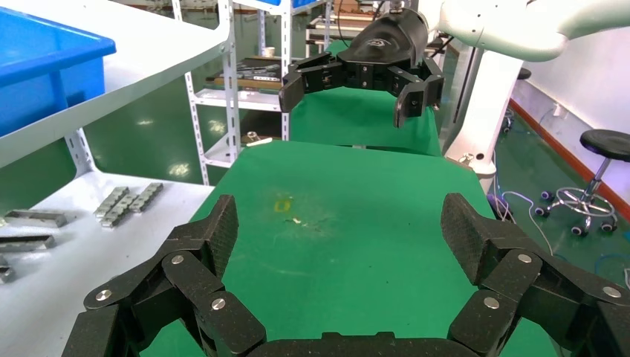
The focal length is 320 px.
How far off is point column 267, row 89 from whoever took this picture?
A) 27.3 inches B) 59.5 inches
Answer: B
distance from camera to point column 316, row 242?
A) 41.6 inches B) 22.2 inches
Answer: B
Which is further off, point column 241, row 258 or point column 176, row 329?
A) point column 176, row 329 B) point column 241, row 258
Answer: B
How far does point column 262, row 198 lie from the point of view of this shot?
A) 25.9 inches B) 14.5 inches C) 46.3 inches D) 82.5 inches
Answer: A
whats closer to the camera point column 271, row 313 or point column 528, row 177
A) point column 271, row 313 B) point column 528, row 177
Answer: A
distance from point column 271, row 313 to point column 176, row 329?
A) 9.7 inches B) 4.9 inches C) 19.4 inches
Answer: B
Any idea how far point column 528, row 177 is from point column 262, row 198?
A) 63.6 inches B) 41.8 inches C) 96.9 inches
Answer: C
